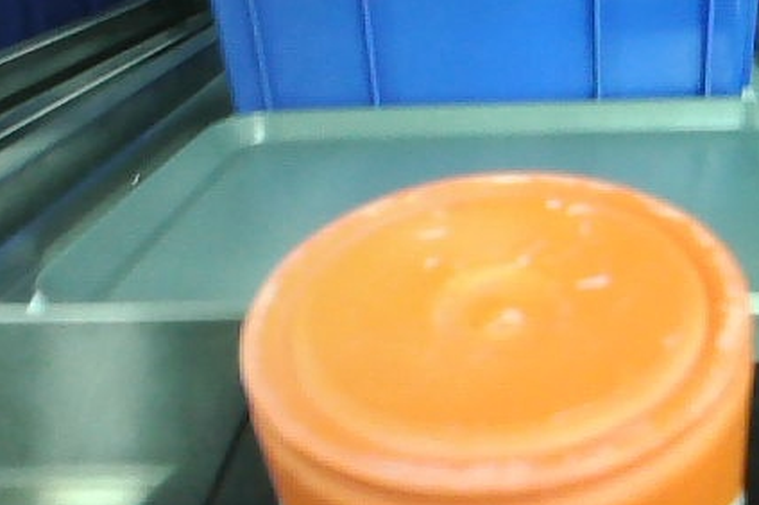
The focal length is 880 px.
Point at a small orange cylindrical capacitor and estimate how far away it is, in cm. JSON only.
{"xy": [502, 389], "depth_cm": 7.4}
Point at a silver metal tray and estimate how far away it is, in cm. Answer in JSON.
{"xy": [477, 144], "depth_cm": 52.8}
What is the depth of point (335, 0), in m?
0.533
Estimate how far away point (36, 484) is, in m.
0.340
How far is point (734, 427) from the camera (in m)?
0.076
